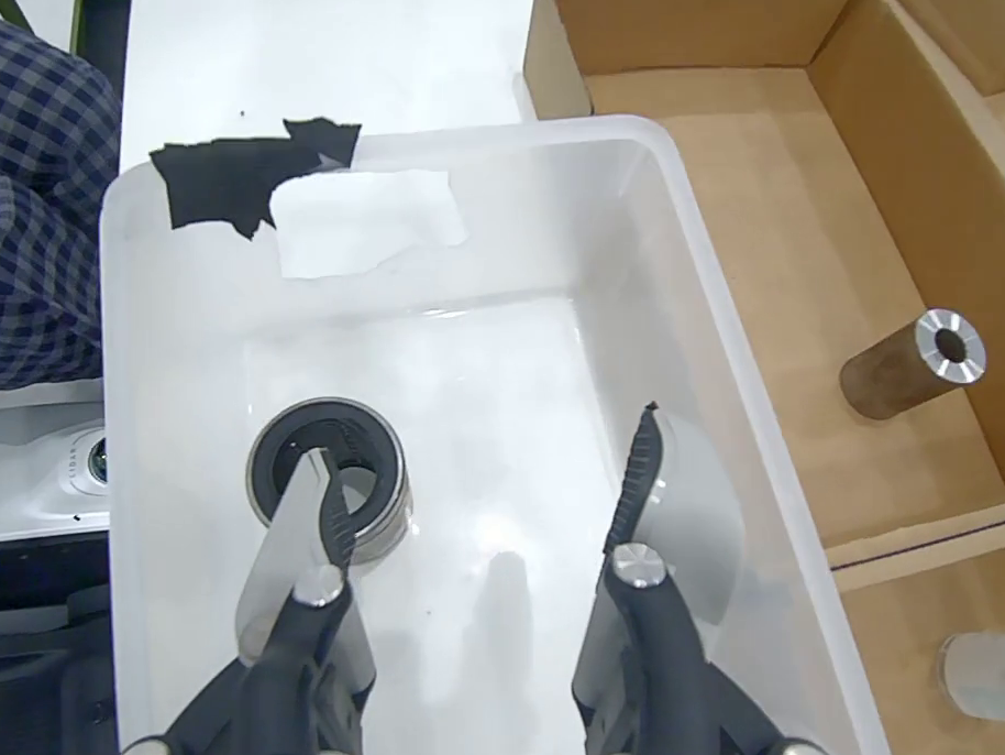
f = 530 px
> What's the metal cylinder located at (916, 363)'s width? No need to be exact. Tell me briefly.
4 cm
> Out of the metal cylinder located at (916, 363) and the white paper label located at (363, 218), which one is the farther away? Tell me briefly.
It would be the white paper label.
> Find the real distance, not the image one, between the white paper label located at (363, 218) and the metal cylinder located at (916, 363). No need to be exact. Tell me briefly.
roughly 29 cm
